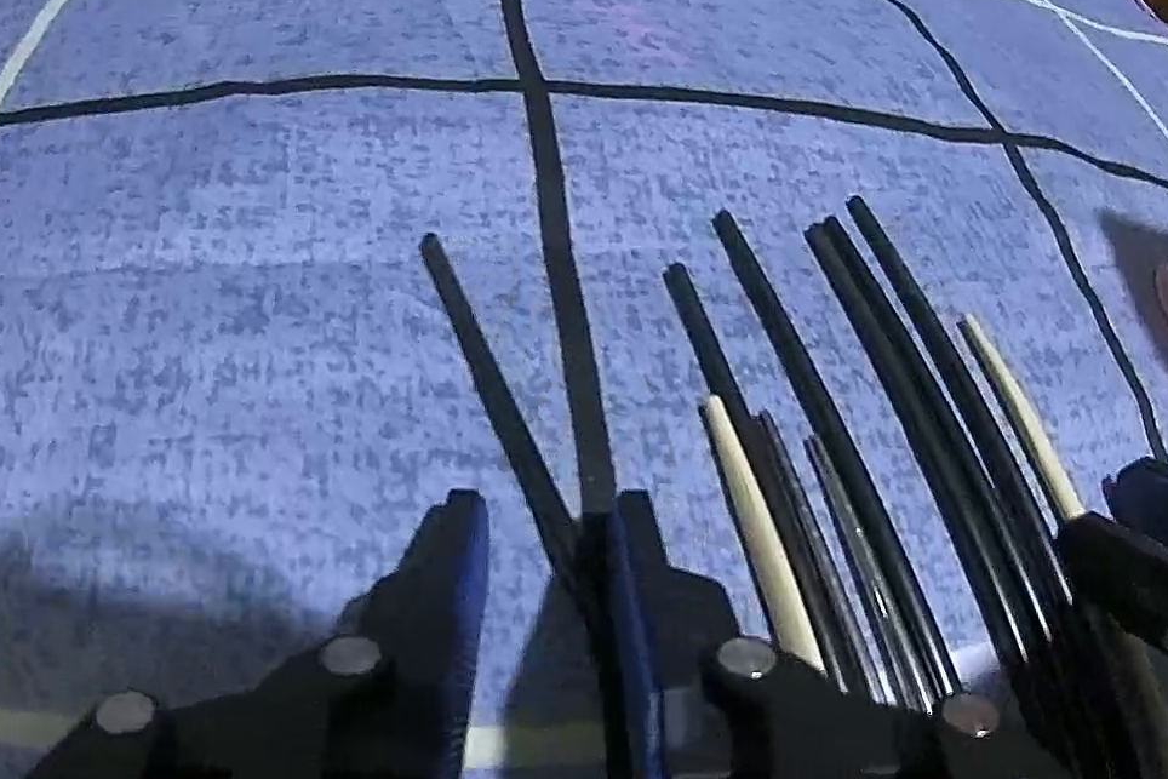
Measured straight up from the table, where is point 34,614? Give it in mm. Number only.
0

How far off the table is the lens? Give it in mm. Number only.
122

